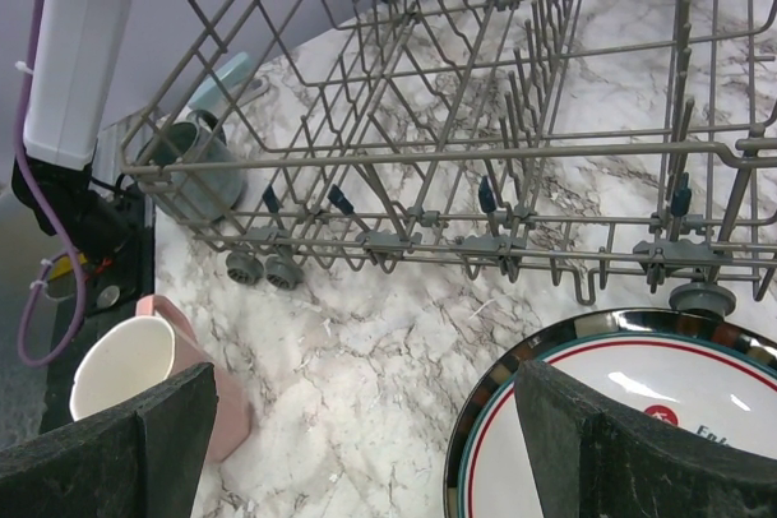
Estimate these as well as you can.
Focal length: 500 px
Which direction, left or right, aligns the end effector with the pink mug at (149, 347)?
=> left
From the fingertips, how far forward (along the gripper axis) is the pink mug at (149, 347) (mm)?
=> ~128 mm
